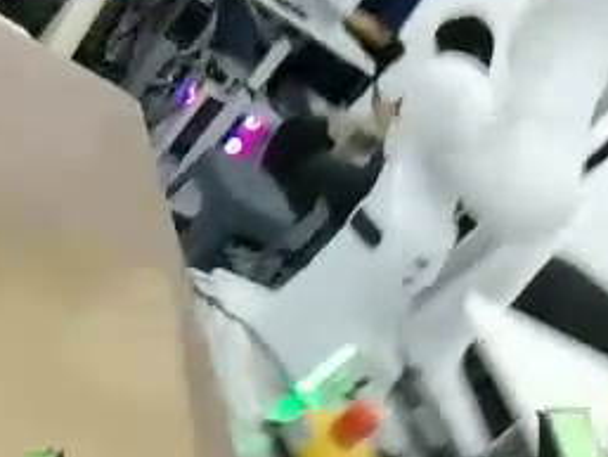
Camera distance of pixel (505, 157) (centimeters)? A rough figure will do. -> approx. 81 centimeters
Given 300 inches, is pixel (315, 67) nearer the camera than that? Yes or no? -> yes
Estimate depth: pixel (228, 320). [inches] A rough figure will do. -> approx. 38 inches
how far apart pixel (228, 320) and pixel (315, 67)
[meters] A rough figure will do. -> approx. 1.88 meters
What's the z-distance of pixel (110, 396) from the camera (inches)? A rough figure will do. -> approx. 15 inches
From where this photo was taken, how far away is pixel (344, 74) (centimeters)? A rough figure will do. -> approx. 272 centimeters
